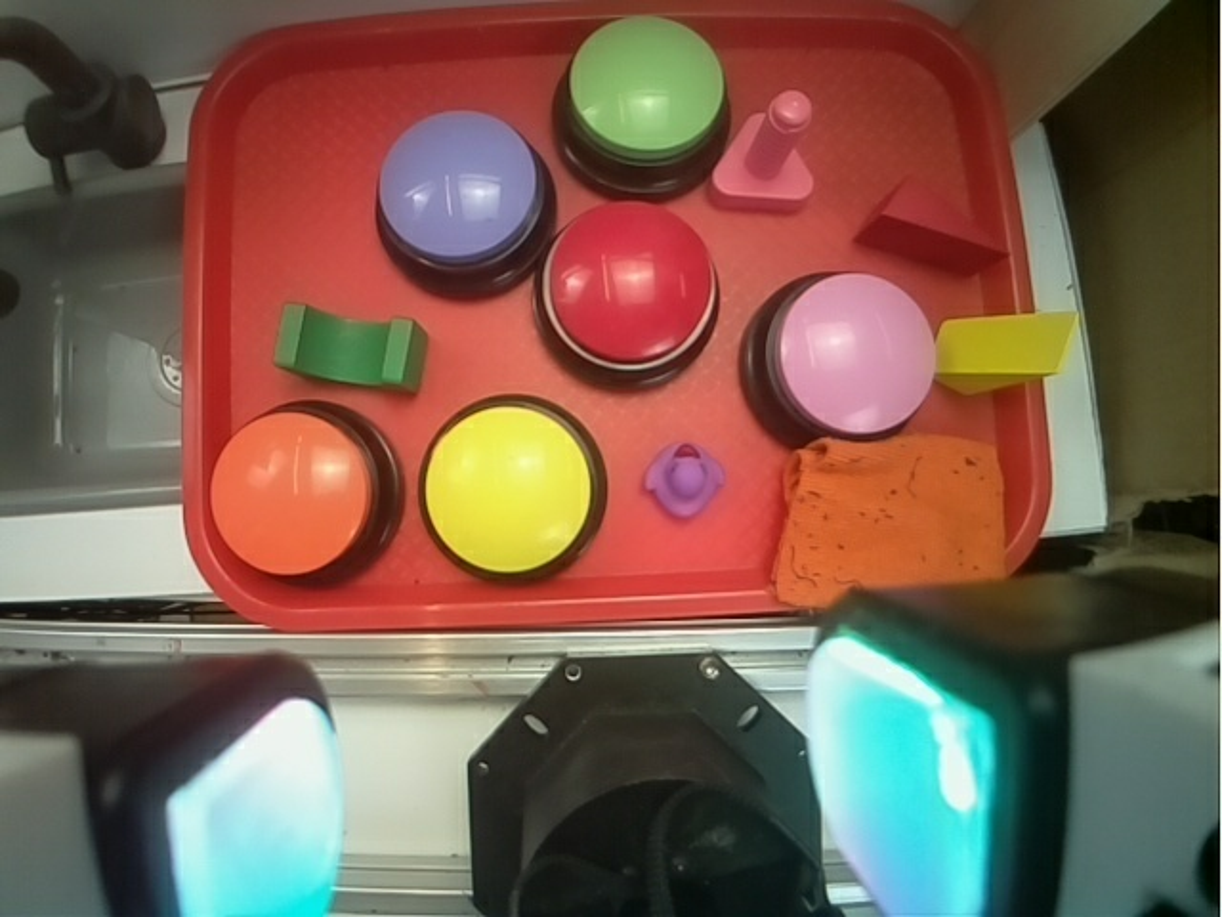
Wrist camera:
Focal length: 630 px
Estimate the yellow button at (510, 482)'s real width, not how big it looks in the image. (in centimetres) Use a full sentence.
The yellow button at (510, 482) is roughly 7.9cm across.

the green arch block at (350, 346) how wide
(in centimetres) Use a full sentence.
The real width of the green arch block at (350, 346) is roughly 2.9cm.

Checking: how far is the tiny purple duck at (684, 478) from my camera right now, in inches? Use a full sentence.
The range from the camera to the tiny purple duck at (684, 478) is 11.0in.

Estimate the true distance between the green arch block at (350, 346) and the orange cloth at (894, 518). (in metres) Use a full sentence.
distance from the green arch block at (350, 346) to the orange cloth at (894, 518) is roughly 0.255m

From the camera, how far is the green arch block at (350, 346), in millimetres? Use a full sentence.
The camera is separated from the green arch block at (350, 346) by 284mm.

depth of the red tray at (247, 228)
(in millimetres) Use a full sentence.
The red tray at (247, 228) appears at a camera distance of 303mm.

